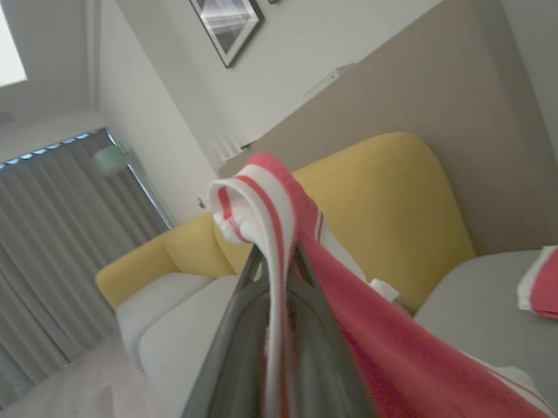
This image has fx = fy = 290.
the surface at column 507, row 193 range from camera - 0.7 m
the surface at column 106, row 129 minus the surface at column 195, row 266 depth - 1.3 m
depth of the surface at column 192, row 229 - 1.8 m
3D distance between the surface at column 195, row 266 and the surface at column 136, row 231 - 1.7 m
spatial distance the surface at column 68, row 268 to the surface at column 192, row 229 - 2.0 m
camera range to the surface at column 136, row 231 - 3.3 m
the surface at column 68, row 268 distance to camera - 2.9 m
